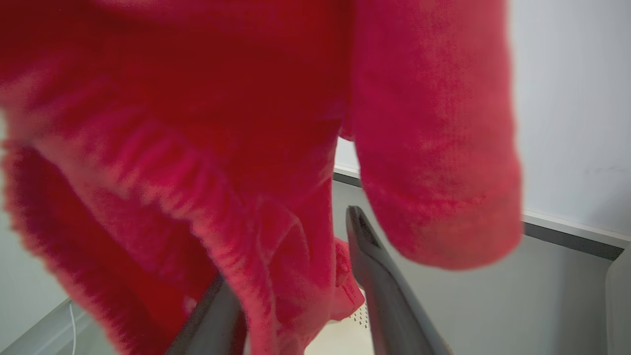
Of the spot at (535, 237) and the spot at (472, 343), the one with the larger depth is the spot at (535, 237).
Of the spot at (427, 279) and the spot at (528, 199), the one with the larger depth is the spot at (528, 199).
From the viewpoint of this photo, the spot at (545, 337) is 39.2cm away.
A straight line from the spot at (545, 337) to the spot at (427, 279) would be 21.9cm long.
The distance separating the spot at (535, 237) and the spot at (528, 199) is roughly 8.9cm.
Judging by eye, the spot at (546, 73) is 37.1cm from the camera.
Taking depth into account, the spot at (472, 343) and the spot at (546, 73) are 45.9cm apart.
The z-distance from the camera to the spot at (565, 65) is 34.9cm.
